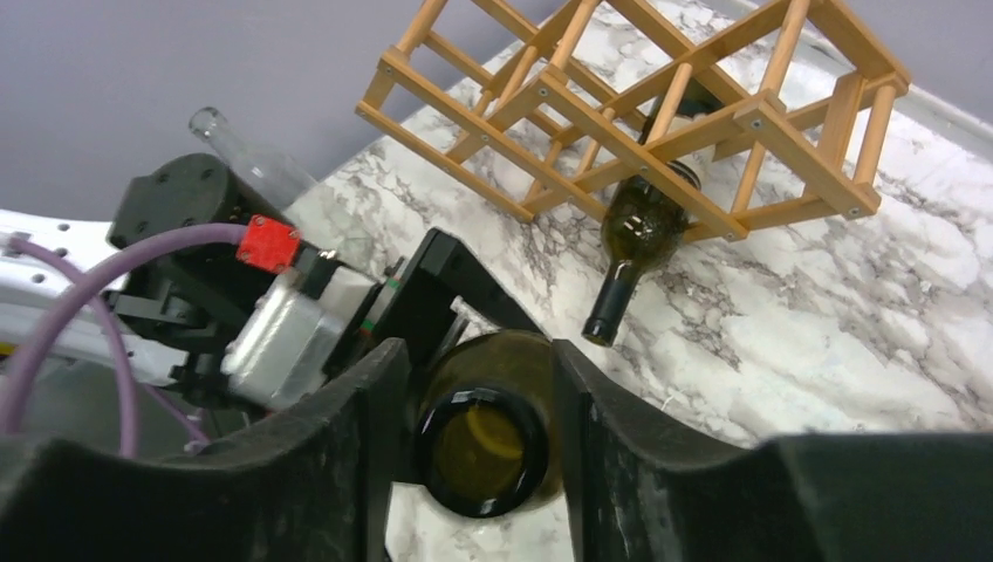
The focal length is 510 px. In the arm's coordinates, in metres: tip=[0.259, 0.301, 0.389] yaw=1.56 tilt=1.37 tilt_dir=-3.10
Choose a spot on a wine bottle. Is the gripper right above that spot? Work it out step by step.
Wine bottle: pixel (501, 360)
Spot straight below the gripper: (602, 489)
Offset right in the image: about -0.005 m
Offset up in the image: about 0.013 m
Image right, in the arm's axes = (cos(yaw), sin(yaw)) = (cos(1.56), sin(1.56)) = (0.011, 1.000)
Image up, in the arm's axes = (-sin(yaw), cos(yaw)) = (-1.000, 0.011)
Move = offset right * image right + offset up * image up = -0.005 * (0.011, 1.000) + 0.013 * (-1.000, 0.011) = (-0.013, -0.005) m
Goal = tip + move = (0.259, 0.301) + (-0.013, -0.005) = (0.246, 0.296) m
Distance to move = sqrt((-0.013)^2 + (-0.005)^2) = 0.014 m
Lined up (within 0.02 m)? 0.014 < 0.02, so yes
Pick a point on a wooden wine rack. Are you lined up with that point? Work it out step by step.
Wooden wine rack: pixel (753, 125)
Spot straight below the gripper: (602, 489)
Offset right in the image: about 0.138 m
Offset up in the image: about 0.190 m
Image right, in the arm's axes = (cos(yaw), sin(yaw)) = (cos(1.56), sin(1.56)) = (0.011, 1.000)
Image up, in the arm's axes = (-sin(yaw), cos(yaw)) = (-1.000, 0.011)
Move = offset right * image right + offset up * image up = 0.138 * (0.011, 1.000) + 0.190 * (-1.000, 0.011) = (-0.188, 0.140) m
Goal = tip + move = (0.259, 0.301) + (-0.188, 0.140) = (0.071, 0.441) m
Distance to move = sqrt((-0.188)^2 + 0.140^2) = 0.234 m
Lined up (within 0.02 m)? 0.234 >= 0.02, so no
